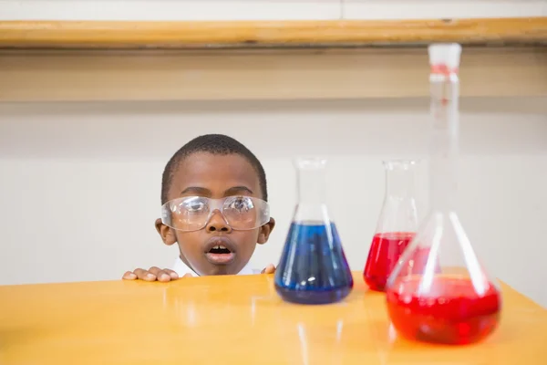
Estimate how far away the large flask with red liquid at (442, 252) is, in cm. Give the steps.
Edge pixels: (444, 45), (442, 343)
Real span ≈ 25.9 cm
Span in the image = √((444 − 442)² + (343 − 45)²) = 298 px
Focal length ≈ 650 px
Distance = focal length × real span ÷ span in the image = 650 × 25.9 ÷ 298 = 56.5 cm
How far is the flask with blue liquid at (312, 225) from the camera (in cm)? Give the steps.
Edge pixels: (313, 158), (313, 304)
Real span ≈ 15.3 cm
Span in the image = 304 − 158 = 146 px
Distance = focal length × real span ÷ span in the image = 650 × 15.3 ÷ 146 = 68.1 cm
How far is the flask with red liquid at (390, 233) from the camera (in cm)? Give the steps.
Edge pixels: (405, 160), (381, 291)
Real span ≈ 15.5 cm
Span in the image = √((405 − 381)² + (291 − 160)²) = 133 px
Distance = focal length × real span ÷ span in the image = 650 × 15.5 ÷ 133 = 75.8 cm
